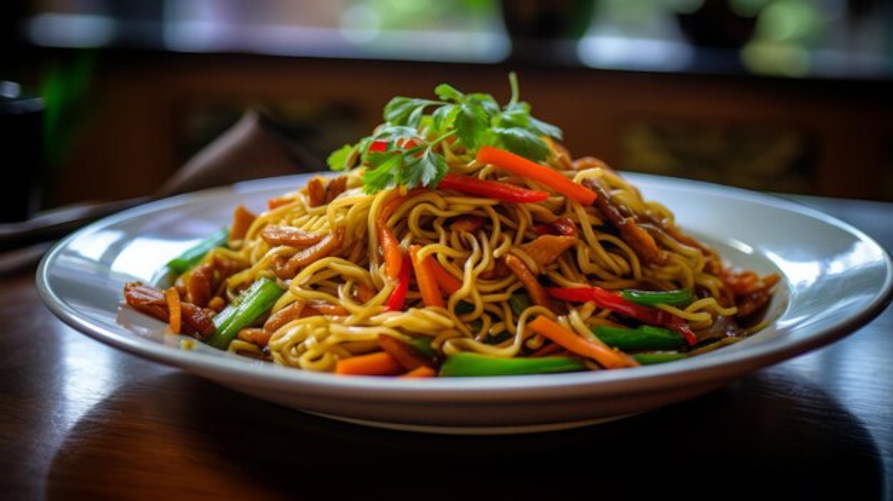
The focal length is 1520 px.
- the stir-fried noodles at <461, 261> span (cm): 21.2
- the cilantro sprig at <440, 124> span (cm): 7.6
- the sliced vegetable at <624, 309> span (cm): 5.0
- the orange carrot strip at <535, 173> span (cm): 4.1
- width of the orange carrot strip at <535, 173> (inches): 0.2
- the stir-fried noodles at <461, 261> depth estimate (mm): 491
